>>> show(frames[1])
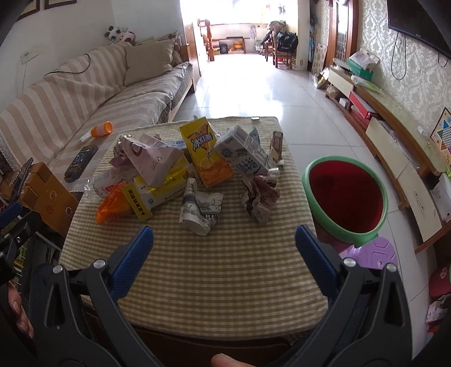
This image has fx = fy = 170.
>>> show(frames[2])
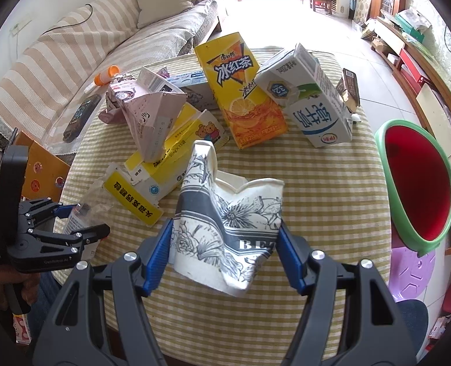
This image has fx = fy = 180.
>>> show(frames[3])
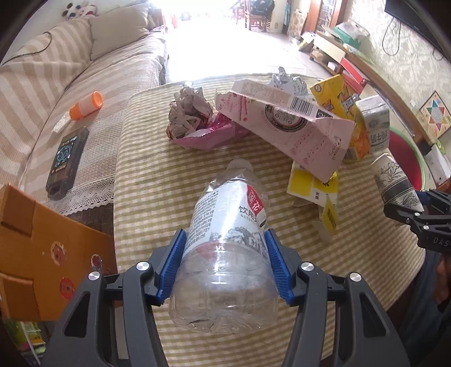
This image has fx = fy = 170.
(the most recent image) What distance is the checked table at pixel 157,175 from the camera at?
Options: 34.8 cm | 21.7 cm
21.7 cm
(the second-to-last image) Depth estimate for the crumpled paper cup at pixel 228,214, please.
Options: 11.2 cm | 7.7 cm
11.2 cm
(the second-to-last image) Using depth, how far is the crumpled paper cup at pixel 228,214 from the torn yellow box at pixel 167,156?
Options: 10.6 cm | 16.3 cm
10.6 cm
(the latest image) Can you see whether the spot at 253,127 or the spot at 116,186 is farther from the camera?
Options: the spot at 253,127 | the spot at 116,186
the spot at 116,186
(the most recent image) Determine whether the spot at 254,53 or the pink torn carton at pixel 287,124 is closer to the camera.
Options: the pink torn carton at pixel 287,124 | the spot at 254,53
the pink torn carton at pixel 287,124
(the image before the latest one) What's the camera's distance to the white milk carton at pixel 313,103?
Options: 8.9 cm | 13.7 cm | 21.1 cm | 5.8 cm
13.7 cm
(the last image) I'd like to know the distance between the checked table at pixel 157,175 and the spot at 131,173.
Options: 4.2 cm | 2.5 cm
4.2 cm
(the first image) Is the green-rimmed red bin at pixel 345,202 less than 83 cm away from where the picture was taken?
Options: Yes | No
Yes
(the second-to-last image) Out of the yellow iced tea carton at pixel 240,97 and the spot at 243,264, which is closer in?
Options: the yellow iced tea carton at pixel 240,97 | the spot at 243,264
the spot at 243,264
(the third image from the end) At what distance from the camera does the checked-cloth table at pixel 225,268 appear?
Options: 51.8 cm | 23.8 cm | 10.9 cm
23.8 cm
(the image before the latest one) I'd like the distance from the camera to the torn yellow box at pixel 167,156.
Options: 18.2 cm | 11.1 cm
18.2 cm
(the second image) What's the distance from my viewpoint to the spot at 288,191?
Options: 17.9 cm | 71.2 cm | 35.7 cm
17.9 cm
